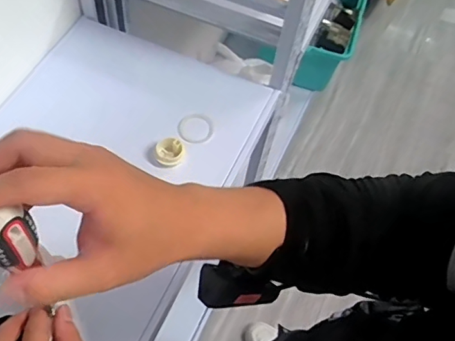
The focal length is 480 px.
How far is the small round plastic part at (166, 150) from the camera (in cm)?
74.4
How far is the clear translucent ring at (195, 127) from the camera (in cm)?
78.6
